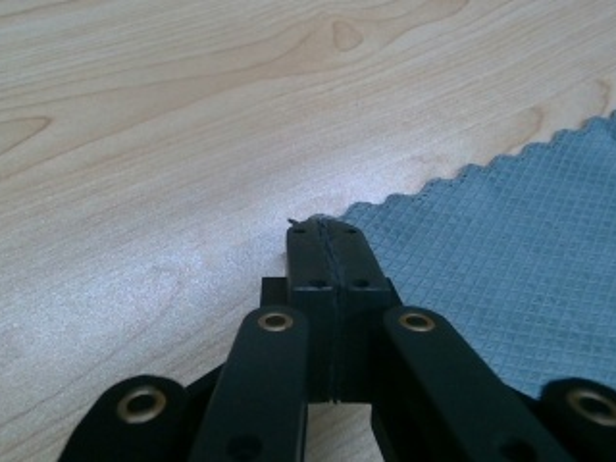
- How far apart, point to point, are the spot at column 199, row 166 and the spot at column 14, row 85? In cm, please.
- Somewhere around 6.7 centimeters.
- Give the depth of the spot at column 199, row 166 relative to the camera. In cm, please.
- Its depth is about 12.4 centimeters.
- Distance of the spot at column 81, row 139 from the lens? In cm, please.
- Close to 12.2 centimeters.
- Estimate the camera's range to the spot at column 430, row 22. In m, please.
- Roughly 0.165 meters from the viewpoint.
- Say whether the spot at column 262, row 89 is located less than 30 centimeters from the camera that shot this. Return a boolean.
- true
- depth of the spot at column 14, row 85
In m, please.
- About 0.126 meters from the camera.
